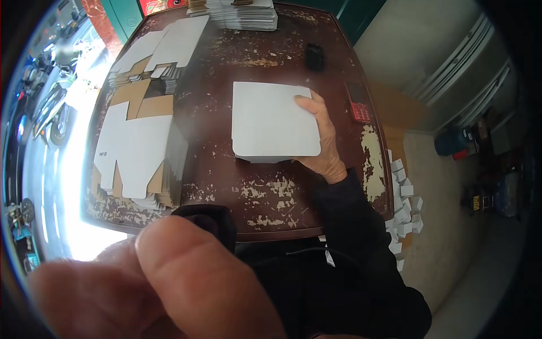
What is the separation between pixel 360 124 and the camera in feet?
1.355

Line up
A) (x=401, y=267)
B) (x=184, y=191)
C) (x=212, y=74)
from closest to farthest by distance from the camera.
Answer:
(x=184, y=191) → (x=212, y=74) → (x=401, y=267)

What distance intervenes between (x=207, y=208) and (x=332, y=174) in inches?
7.80

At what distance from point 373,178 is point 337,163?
20.3cm

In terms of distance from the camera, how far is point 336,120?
408mm

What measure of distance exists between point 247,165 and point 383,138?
0.376m

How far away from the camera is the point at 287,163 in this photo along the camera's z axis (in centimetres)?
36.4

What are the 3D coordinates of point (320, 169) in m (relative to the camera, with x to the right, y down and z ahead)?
(0.083, 0.001, 0.263)

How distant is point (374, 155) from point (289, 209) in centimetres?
27.5

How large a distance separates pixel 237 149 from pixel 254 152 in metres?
0.021

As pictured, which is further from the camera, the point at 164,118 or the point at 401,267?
the point at 401,267

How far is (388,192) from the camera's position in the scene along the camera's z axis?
0.379m

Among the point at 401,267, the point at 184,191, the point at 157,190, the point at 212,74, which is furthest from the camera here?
the point at 401,267

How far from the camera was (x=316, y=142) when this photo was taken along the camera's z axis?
0.723 feet

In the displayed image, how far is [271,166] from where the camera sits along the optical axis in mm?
360

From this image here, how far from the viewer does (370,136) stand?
1.357ft

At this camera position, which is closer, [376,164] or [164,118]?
[164,118]

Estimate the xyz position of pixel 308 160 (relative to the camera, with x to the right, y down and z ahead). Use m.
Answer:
(0.060, -0.013, 0.245)

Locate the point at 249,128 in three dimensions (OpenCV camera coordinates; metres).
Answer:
(-0.022, -0.049, 0.205)

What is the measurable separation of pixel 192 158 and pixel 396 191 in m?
1.345

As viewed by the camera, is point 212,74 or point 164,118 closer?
point 164,118

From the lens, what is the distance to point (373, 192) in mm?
381

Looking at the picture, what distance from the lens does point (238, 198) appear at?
34.0 cm
